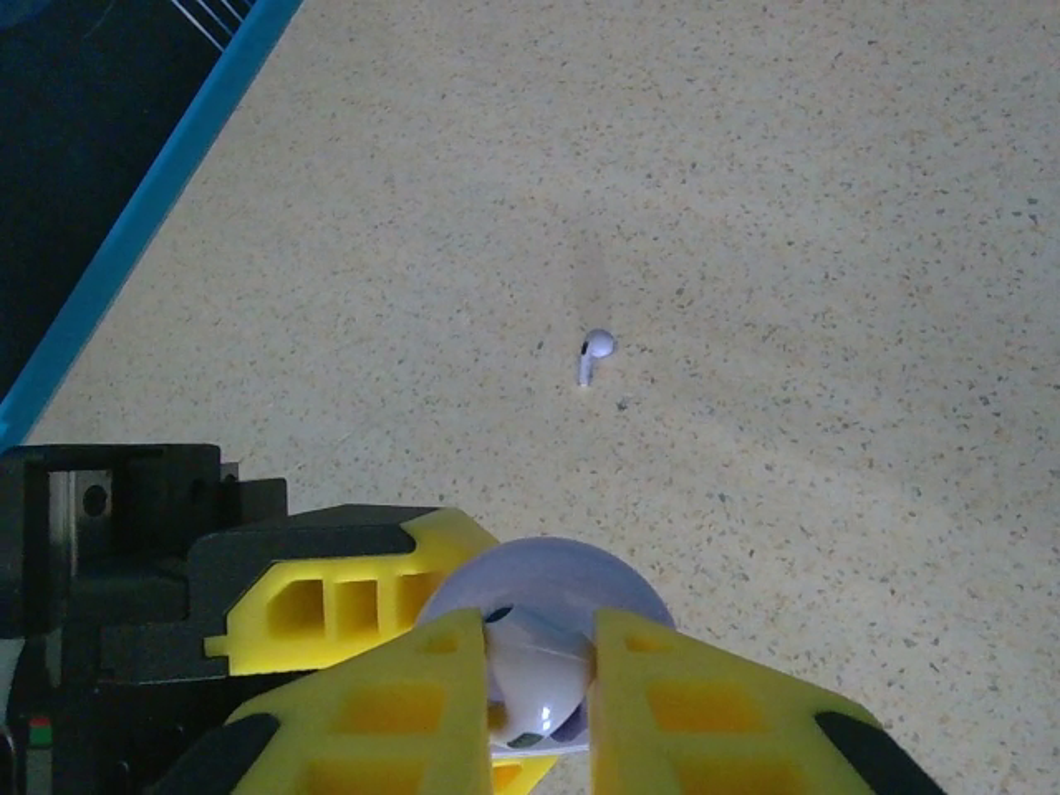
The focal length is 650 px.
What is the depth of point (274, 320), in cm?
47.2
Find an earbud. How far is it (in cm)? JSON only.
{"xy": [598, 346], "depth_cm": 35.8}
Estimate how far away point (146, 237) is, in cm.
58.4
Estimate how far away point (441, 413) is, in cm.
39.3
